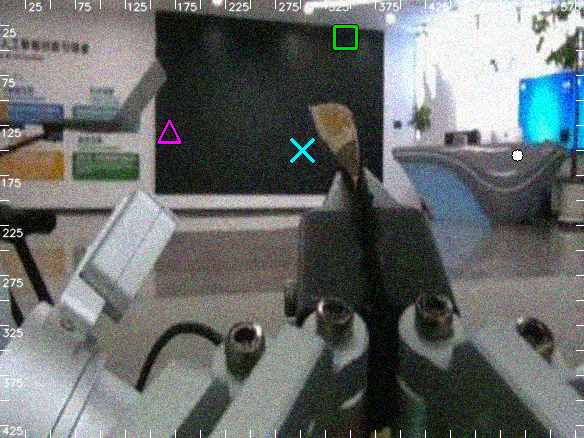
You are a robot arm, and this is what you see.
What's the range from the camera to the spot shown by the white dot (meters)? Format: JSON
{"value_m": 5.0}
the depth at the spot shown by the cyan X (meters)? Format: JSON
{"value_m": 6.5}
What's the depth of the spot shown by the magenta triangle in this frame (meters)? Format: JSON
{"value_m": 6.4}
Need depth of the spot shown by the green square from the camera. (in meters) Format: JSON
{"value_m": 6.4}
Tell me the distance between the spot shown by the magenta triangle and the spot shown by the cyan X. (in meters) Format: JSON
{"value_m": 1.9}
